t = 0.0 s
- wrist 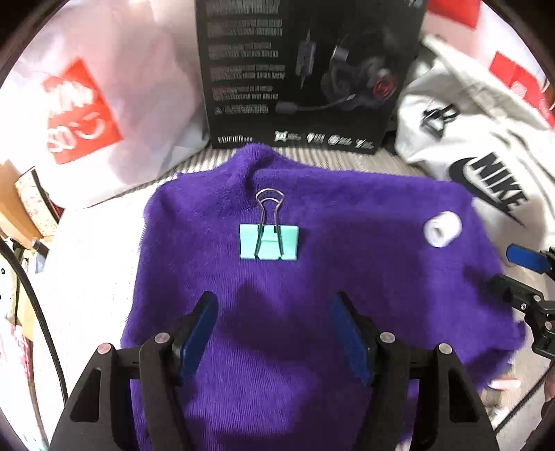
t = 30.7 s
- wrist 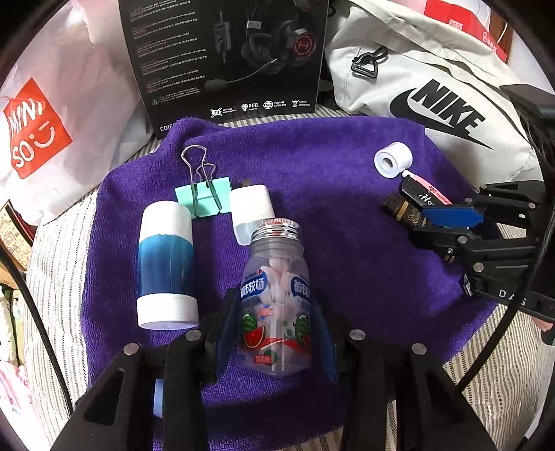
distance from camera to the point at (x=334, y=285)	13.0cm
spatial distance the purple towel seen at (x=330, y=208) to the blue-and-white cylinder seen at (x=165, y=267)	12.2cm
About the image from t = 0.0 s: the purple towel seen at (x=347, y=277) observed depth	15.3cm
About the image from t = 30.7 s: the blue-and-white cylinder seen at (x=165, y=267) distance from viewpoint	10.2cm
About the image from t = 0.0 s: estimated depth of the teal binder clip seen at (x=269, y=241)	15.0cm
